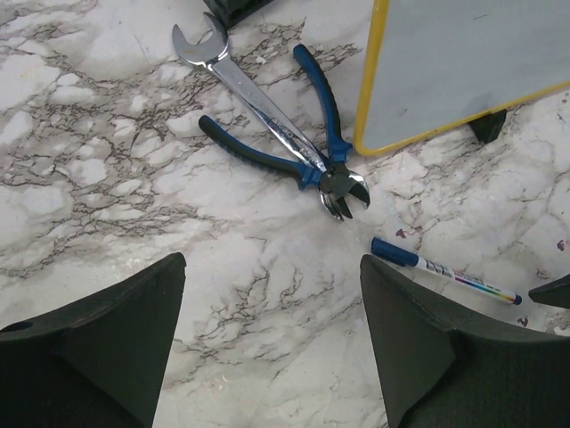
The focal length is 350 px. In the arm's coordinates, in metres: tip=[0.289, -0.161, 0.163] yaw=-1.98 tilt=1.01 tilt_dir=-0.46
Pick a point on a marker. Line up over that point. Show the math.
Marker: pixel (445, 270)
Where the gripper would land: (265, 263)
Error right in the picture ≈ 0.157 m
Error up in the picture ≈ -0.006 m
Picture right, in the arm's axes = (cos(yaw), sin(yaw)) = (cos(-1.98), sin(-1.98)) = (-0.398, -0.917)
Picture up, in the arm's axes = (-sin(yaw), cos(yaw)) = (0.917, -0.398)
Move = error right · picture right + error up · picture up = 0.157 · (-0.398, -0.917) + (-0.006) · (0.917, -0.398) = (-0.068, -0.142) m
Target = tip + move = (0.289, -0.161) + (-0.068, -0.142) = (0.221, -0.303) m
Length of the move = √((-0.068)² + (-0.142)²) = 0.157 m
Lined up already (within 0.02 m)? 0.157 ≥ 0.02, so no
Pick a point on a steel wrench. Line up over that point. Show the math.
Steel wrench: pixel (241, 80)
Where the gripper would land: (265, 263)
Error right in the picture ≈ -0.022 m
Error up in the picture ≈ 0.155 m
Picture right, in the arm's axes = (cos(yaw), sin(yaw)) = (cos(-1.98), sin(-1.98)) = (-0.398, -0.917)
Picture up, in the arm's axes = (-sin(yaw), cos(yaw)) = (0.917, -0.398)
Move = error right · picture right + error up · picture up = -0.022 · (-0.398, -0.917) + 0.155 · (0.917, -0.398) = (0.151, -0.042) m
Target = tip + move = (0.289, -0.161) + (0.151, -0.042) = (0.440, -0.203) m
Length of the move = √(0.151² + (-0.042)²) = 0.157 m
Lined up already (within 0.02 m)? 0.157 ≥ 0.02, so no
